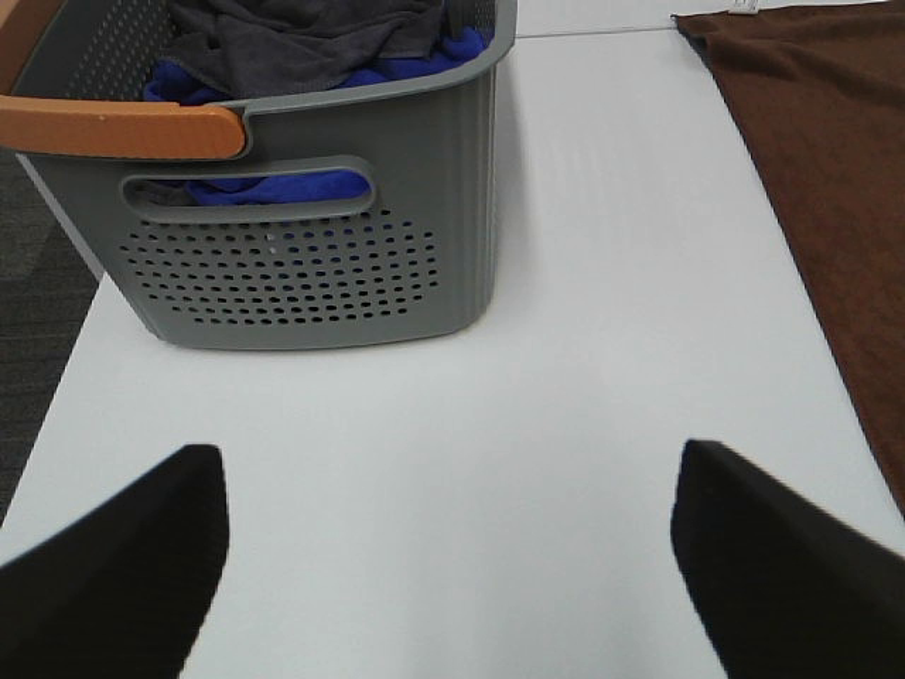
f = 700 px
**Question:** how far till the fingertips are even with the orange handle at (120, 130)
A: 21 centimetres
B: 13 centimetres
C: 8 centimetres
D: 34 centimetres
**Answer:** A

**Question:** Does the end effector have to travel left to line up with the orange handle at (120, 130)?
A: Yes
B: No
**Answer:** A

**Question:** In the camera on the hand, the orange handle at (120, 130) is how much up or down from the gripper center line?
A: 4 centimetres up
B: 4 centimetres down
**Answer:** A

